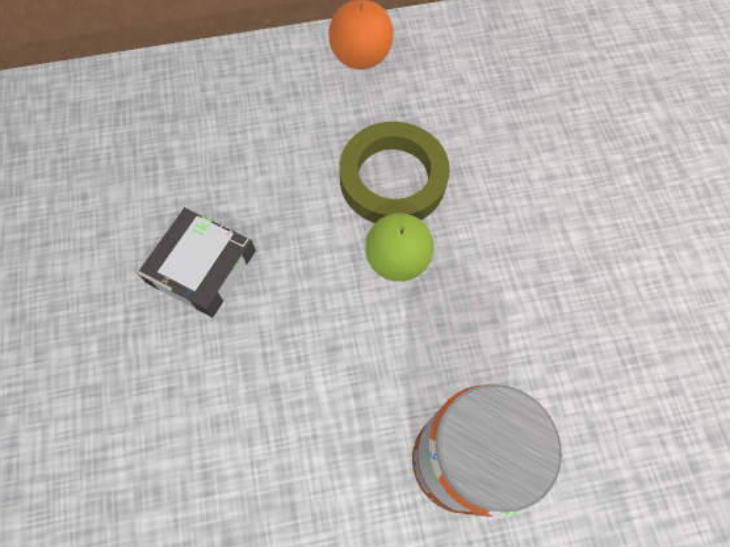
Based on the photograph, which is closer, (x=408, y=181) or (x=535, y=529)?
(x=535, y=529)

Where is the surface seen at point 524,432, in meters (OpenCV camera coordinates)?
(0.102, 0.102, 0.359)

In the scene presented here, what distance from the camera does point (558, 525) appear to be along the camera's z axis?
1.555ft

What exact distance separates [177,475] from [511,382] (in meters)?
0.312

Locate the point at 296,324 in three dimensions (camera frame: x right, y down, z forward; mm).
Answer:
(-67, 50, 538)

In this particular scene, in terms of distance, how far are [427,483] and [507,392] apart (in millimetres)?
108

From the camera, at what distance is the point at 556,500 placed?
482mm

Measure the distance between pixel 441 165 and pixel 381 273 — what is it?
0.140 metres

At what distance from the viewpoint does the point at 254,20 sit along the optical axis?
2.921ft

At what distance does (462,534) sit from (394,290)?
0.744 ft

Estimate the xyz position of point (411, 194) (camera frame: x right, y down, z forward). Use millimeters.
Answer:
(49, -84, 595)

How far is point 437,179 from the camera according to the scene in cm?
57.5

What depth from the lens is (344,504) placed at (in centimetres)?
47.7

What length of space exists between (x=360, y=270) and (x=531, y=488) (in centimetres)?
27.6

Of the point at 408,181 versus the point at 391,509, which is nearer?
the point at 391,509

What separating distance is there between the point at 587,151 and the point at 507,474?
0.406 meters

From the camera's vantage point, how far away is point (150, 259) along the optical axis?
53.2 cm

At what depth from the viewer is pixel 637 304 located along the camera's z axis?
1.809ft

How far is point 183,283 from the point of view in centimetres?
52.3

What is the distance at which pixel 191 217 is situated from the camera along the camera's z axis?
1.805 ft
